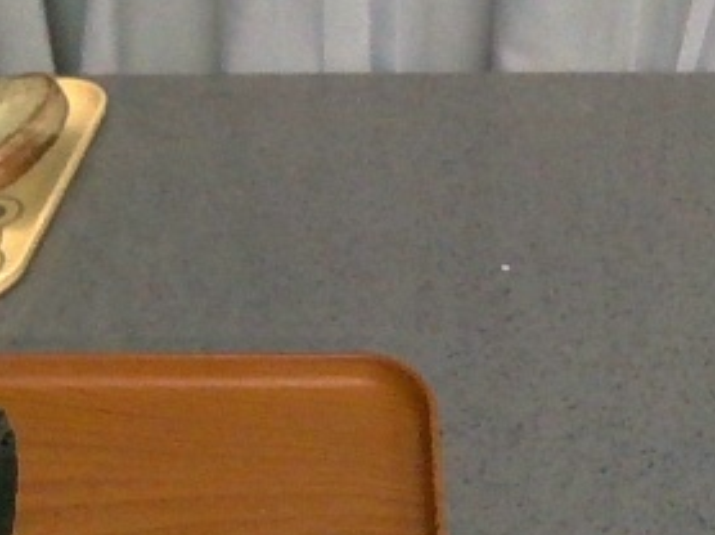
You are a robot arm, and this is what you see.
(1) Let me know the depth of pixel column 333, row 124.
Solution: It's roughly 25.2 inches from the lens.
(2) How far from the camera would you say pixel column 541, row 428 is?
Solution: Depth: 16.9 inches.
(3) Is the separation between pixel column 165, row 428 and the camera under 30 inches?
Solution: Yes
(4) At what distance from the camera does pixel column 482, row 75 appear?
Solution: Somewhere near 27.2 inches.
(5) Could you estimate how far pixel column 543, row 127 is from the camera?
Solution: It's about 24.8 inches away.
